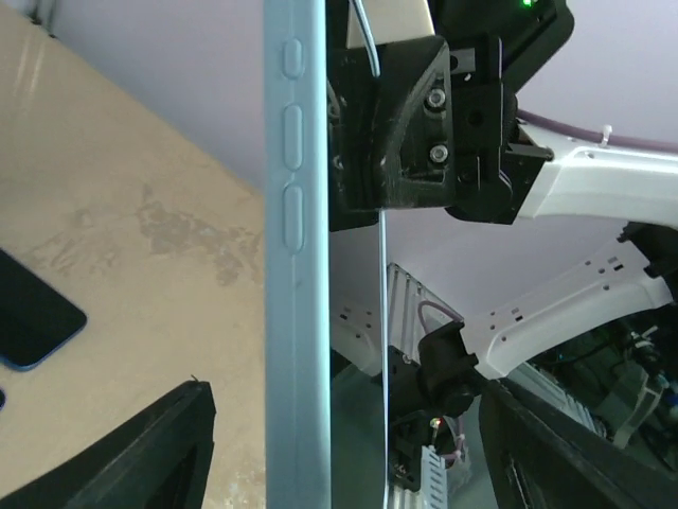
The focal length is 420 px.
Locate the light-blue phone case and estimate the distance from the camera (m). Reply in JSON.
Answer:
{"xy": [298, 319], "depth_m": 0.071}

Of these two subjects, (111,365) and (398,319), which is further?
(398,319)

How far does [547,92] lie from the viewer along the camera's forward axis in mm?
603

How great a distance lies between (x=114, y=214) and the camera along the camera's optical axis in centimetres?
47.4

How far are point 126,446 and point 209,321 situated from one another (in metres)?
0.413

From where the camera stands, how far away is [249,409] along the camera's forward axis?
0.420m

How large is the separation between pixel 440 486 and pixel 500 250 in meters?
0.428

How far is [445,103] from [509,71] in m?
0.114

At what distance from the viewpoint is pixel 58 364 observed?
33.7 centimetres

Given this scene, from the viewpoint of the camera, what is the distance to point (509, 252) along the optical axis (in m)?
0.767

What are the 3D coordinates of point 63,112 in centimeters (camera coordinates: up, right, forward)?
(18.4, -35.7, 52.7)

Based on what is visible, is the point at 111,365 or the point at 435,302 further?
the point at 435,302

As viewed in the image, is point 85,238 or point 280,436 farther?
point 85,238

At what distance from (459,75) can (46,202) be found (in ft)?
1.434

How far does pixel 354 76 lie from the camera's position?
0.473ft

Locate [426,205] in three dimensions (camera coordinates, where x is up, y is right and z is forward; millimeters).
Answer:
(19, 32, 156)

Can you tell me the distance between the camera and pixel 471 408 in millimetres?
666

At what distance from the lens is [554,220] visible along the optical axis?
72.1 centimetres
